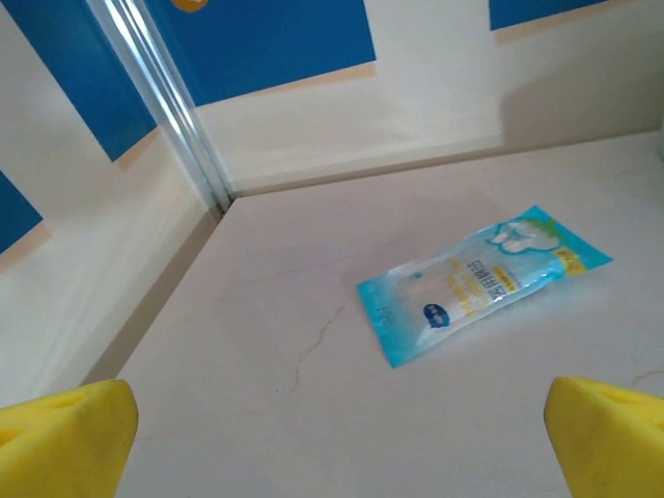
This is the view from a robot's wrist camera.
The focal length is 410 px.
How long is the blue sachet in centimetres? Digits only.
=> 17.7
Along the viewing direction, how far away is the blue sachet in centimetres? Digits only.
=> 30.9
